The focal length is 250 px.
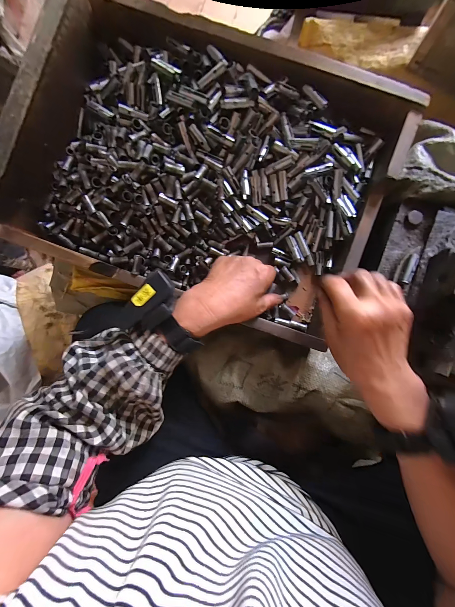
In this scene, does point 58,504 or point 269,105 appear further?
point 269,105

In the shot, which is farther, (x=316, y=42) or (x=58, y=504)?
(x=316, y=42)

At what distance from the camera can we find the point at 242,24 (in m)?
0.858

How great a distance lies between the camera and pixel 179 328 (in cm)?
27.2

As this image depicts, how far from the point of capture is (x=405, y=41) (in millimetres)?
413

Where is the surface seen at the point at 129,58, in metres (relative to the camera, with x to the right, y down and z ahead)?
(-0.135, -0.336, 0.347)

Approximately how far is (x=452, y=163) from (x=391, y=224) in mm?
106

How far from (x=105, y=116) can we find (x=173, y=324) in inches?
11.67

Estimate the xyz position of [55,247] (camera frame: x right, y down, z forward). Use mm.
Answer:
(-210, -68, 302)

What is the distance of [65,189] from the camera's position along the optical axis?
328 millimetres

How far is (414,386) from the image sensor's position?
0.244 metres

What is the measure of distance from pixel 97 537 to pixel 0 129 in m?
0.425

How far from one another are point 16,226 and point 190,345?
281mm

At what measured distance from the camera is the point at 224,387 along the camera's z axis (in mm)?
375

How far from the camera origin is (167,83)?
32.6 centimetres

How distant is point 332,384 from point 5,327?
62.7 centimetres

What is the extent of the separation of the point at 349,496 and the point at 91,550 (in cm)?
52.7

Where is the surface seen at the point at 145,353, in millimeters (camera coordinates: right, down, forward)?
(-89, 54, 267)

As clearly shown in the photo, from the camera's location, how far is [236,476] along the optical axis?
0.313 metres

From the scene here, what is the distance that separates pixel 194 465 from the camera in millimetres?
310

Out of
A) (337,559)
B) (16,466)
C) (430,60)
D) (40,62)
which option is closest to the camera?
(16,466)

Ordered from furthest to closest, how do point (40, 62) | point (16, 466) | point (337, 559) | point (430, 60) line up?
point (430, 60) > point (40, 62) > point (337, 559) > point (16, 466)

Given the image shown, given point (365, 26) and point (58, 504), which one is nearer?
point (58, 504)
